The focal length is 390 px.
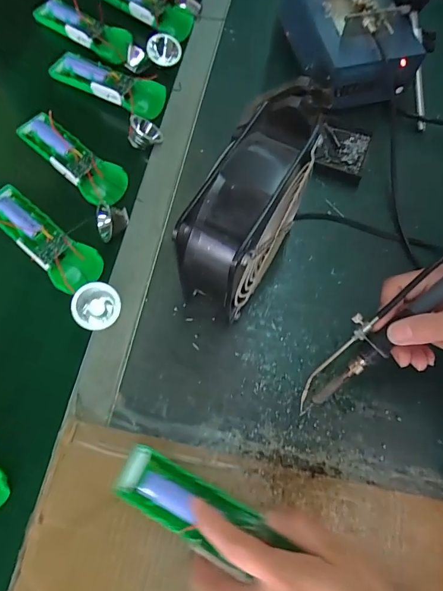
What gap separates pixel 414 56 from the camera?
1.357 feet

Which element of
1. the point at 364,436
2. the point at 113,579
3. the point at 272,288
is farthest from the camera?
the point at 272,288

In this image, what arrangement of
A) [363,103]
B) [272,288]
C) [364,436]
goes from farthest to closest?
1. [363,103]
2. [272,288]
3. [364,436]

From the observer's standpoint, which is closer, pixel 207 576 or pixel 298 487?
pixel 207 576

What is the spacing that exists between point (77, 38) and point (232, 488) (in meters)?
0.506

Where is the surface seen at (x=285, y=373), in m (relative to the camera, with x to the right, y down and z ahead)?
(0.062, 0.075, 0.377)

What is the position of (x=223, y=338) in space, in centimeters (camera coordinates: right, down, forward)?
(0.2, 4.3, 38.6)

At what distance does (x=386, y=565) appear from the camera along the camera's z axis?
31.4 centimetres

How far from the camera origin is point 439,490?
0.338 meters

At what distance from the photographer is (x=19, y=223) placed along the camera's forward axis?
386 mm

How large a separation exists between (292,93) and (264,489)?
385 mm

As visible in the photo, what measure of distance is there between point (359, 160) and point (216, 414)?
324 millimetres

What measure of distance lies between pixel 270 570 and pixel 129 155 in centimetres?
46.9

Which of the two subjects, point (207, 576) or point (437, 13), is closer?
point (207, 576)

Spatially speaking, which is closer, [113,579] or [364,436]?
[113,579]

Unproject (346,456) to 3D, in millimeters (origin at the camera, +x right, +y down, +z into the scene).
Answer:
(112, 144, 350)

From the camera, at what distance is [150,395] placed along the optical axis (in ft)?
1.194

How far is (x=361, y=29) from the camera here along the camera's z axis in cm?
39.8

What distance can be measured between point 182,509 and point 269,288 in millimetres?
218

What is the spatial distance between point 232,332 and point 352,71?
303mm

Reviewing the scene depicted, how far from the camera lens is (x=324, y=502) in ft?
1.084

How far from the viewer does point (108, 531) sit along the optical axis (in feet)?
1.034

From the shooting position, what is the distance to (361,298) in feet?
1.325
